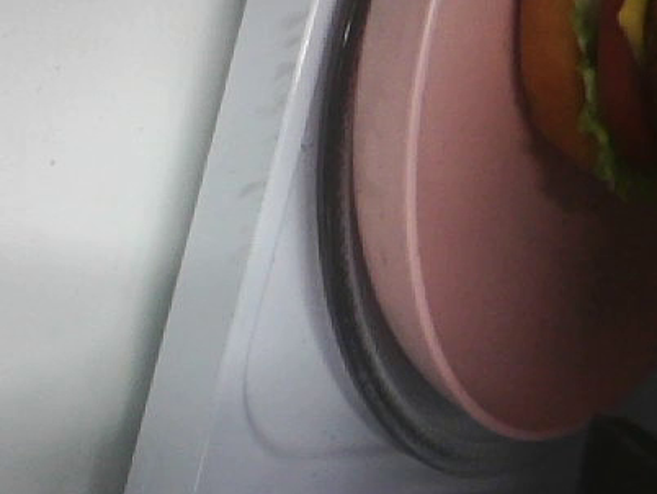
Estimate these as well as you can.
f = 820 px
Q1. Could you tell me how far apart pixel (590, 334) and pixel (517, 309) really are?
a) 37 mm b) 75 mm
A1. a)

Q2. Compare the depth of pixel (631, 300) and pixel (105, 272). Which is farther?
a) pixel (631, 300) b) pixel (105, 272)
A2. a)

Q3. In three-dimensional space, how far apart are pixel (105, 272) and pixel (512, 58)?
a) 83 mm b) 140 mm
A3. b)

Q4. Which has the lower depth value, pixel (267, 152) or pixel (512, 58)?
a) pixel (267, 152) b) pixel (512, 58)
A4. a)

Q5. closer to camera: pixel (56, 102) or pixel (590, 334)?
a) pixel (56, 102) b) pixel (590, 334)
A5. a)

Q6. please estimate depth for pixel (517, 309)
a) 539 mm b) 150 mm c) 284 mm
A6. c)

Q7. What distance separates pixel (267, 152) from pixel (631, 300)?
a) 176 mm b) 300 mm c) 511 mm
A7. a)

